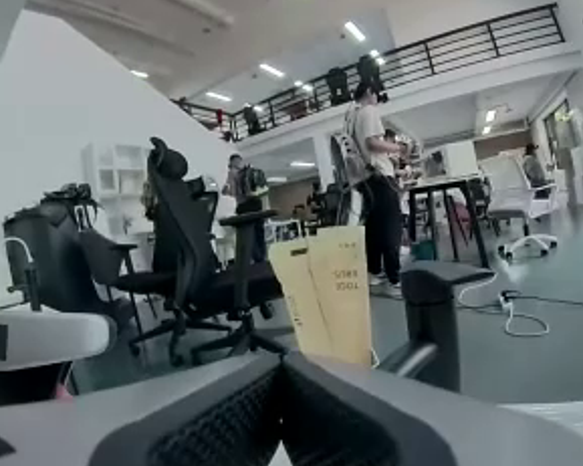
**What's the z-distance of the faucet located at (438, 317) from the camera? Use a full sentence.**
The z-distance from the camera to the faucet located at (438, 317) is 0.223 m.

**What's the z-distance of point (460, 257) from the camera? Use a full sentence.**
The z-distance from the camera to point (460, 257) is 2.657 m.

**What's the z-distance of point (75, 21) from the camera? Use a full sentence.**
The z-distance from the camera to point (75, 21) is 4.606 m.

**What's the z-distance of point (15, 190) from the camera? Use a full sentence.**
The z-distance from the camera to point (15, 190) is 2.039 m.

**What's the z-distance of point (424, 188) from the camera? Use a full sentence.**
The z-distance from the camera to point (424, 188) is 2.176 m.

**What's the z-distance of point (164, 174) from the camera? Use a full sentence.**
The z-distance from the camera to point (164, 174) is 1.340 m.

